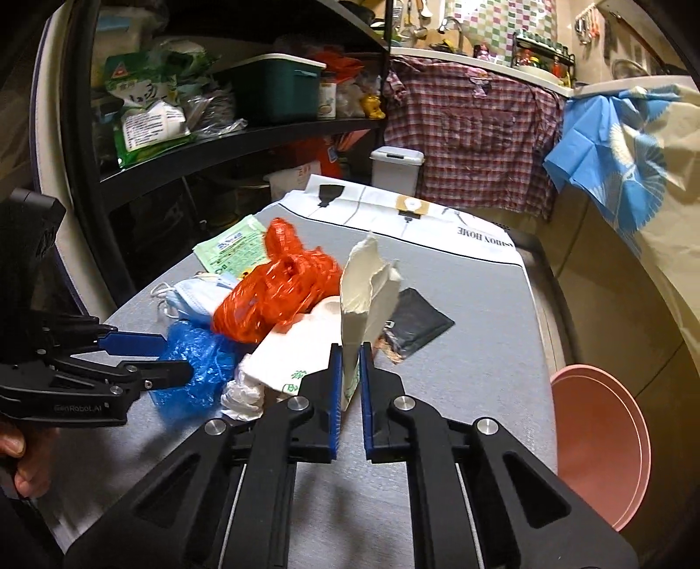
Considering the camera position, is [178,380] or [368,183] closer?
[178,380]

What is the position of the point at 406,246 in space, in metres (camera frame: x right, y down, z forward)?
(0.085, -0.061, 0.398)

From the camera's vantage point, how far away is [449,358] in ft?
0.764

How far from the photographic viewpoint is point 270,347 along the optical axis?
0.618 feet

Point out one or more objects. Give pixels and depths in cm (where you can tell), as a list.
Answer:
- white lidded bin [394, 171]: 94.8 cm
- black pouch [416, 324]: 26.8 cm
- white paper bag [368, 289]: 13.1 cm
- pink bin [603, 442]

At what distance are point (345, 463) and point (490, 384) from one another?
14.2 cm

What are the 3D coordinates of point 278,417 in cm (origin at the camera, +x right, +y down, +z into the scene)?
(-2.1, 3.9, 7.1)

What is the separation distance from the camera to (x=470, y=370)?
220 mm

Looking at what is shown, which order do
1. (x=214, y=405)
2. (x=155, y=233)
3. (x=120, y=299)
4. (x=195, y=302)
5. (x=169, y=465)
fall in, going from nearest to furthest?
1. (x=169, y=465)
2. (x=214, y=405)
3. (x=195, y=302)
4. (x=120, y=299)
5. (x=155, y=233)

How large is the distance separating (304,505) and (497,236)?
0.486m

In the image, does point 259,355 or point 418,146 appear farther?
point 418,146

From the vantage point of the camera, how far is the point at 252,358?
181 millimetres

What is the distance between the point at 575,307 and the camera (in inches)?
23.43

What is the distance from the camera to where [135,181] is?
0.749 feet

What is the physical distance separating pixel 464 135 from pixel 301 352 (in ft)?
3.752

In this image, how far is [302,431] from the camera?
70mm

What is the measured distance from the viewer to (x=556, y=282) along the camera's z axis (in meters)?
0.822

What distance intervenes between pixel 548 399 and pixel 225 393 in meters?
0.277
